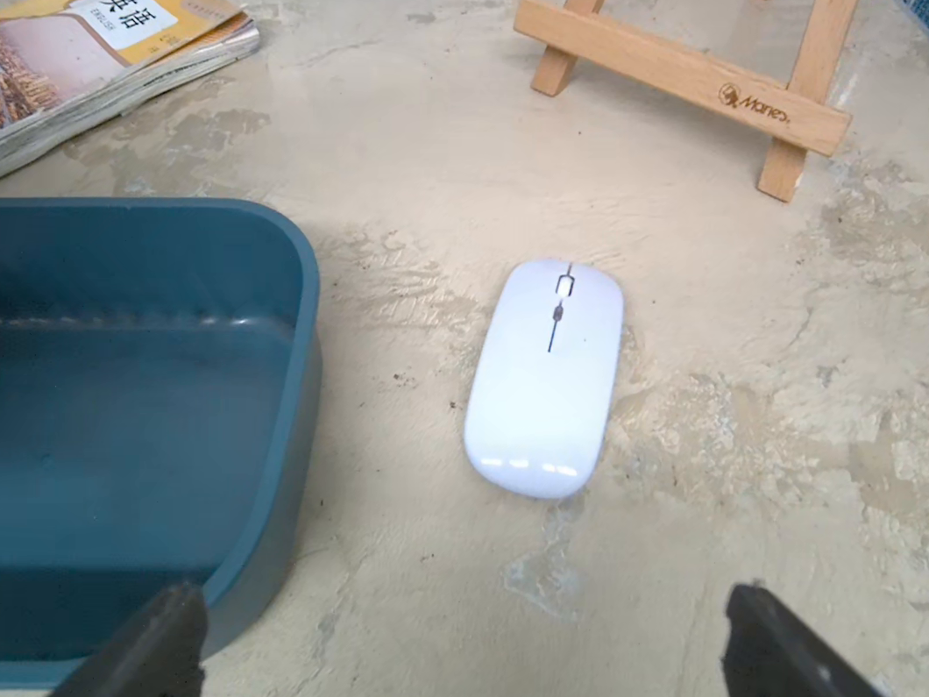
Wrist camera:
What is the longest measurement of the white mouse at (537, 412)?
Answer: 4.1 in
